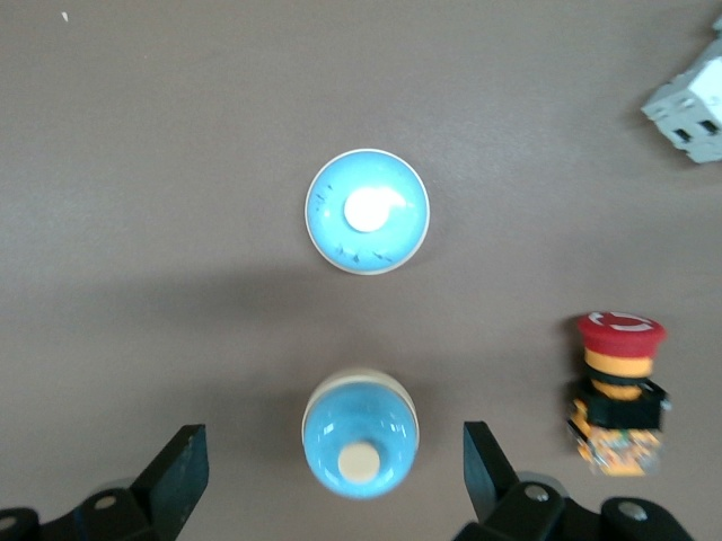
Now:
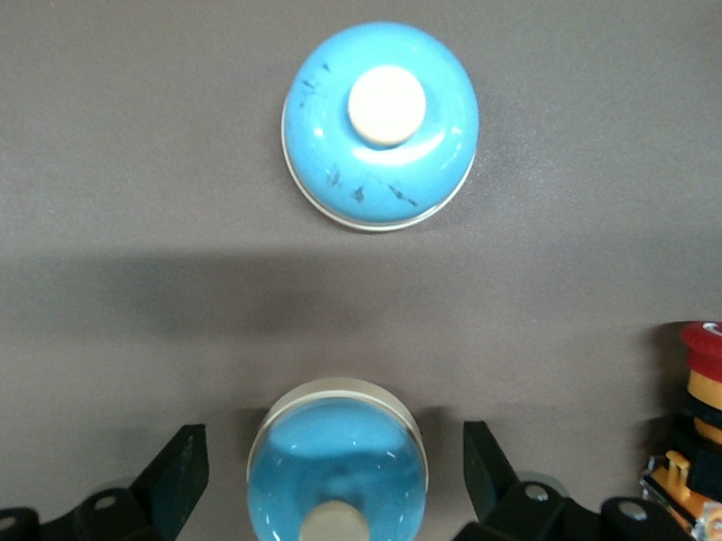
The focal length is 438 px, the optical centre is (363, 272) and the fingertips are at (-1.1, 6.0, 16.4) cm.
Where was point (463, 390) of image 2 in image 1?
[438, 371]
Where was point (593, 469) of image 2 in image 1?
[532, 418]
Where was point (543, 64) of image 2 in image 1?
[474, 155]
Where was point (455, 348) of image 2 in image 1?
[430, 343]
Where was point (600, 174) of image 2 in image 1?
[516, 222]
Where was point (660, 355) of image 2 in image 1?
[569, 337]
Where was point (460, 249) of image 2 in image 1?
[427, 279]
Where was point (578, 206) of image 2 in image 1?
[503, 244]
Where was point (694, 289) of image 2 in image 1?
[585, 291]
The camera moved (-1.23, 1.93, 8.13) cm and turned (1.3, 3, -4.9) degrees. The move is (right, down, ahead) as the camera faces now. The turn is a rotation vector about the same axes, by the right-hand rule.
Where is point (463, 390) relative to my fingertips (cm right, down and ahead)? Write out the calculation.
Same point in image 1: (438, 371)
Lens distortion: small
With the camera's turn undone = (438, 371) rotated by (-1.3, -3, 4.9) degrees = (406, 386)
Parallax in x = 406 - 463 = -57 px
Pixels from centre = 406 - 363 = 43 px
Depth = (focal length × move right - pixels from centre × move ahead) / parallax = (438 × (-1.23) - 43 × 8.13) / (-57) = (-538.74 - 349.59) / (-57) = -888.33 / (-57) = 15.6 cm
Right of the camera = (x - centre x) × depth / focal length = (463 - 363) × 15.6 / 438 = 3.6 cm
Down from the camera = (y - centre y) × depth / focal length = (390 - 272) × 15.6 / 438 = 4.2 cm
Offset = (right, down, depth) - fingertips = (3.6, 4.2, 15.6) - (-1.1, 6.0, 16.4) = (4.7, -1.8, -0.8) cm
Between the fingers? maybe
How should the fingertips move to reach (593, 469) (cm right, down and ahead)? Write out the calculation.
Same point in image 1: (532, 418)
Lens distortion: small
With the camera's turn undone = (532, 418) rotated by (-1.3, -3, 4.9) degrees = (494, 439)
Parallax in x = 494 - 593 = -99 px
Pixels from centre = 494 - 363 = 131 px
Depth = (focal length × move right - pixels from centre × move ahead) / parallax = (438 × (-1.23) - 131 × 8.13) / (-99) = (-538.74 - 1065.03) / (-99) = -1603.77 / (-99) = 16.2 cm
Right of the camera ≈ 8.6 cm
Down from the camera ≈ 7.4 cm
Offset = (right, down, depth) - fingertips = (8.6, 7.4, 16.2) - (-1.1, 6.0, 16.4) = (9.7, 1.4, -0.2) cm
Between the fingers? no
